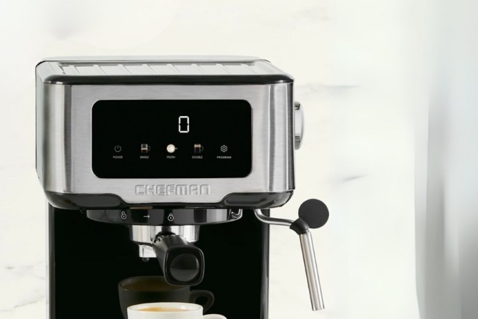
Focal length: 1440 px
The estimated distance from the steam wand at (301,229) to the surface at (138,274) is 0.19 m.
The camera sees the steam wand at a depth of 1.23 m.
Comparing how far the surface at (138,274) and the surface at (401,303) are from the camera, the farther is the surface at (401,303).
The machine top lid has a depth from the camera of 1.25 m.
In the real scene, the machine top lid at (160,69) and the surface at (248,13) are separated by 0.32 m, point to point.
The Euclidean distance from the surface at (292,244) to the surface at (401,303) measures 0.13 m.
